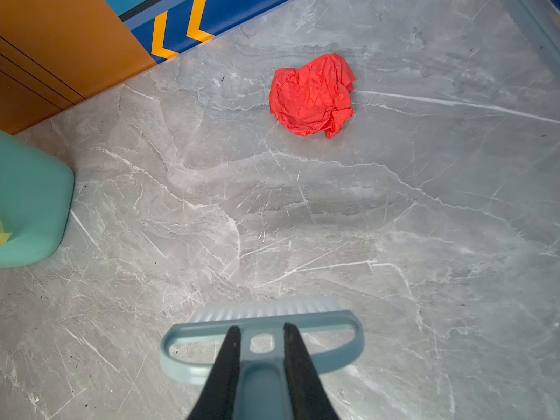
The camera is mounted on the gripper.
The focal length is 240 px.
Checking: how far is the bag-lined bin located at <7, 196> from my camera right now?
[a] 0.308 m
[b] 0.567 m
a
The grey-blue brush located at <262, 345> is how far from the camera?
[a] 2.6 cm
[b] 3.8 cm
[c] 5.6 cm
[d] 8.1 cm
d
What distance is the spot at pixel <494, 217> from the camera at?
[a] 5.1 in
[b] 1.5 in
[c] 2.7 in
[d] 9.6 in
d
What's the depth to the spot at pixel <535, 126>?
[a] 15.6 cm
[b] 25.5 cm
b
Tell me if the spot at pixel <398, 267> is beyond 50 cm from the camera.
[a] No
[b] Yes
a
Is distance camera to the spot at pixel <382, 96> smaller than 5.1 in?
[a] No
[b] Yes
a
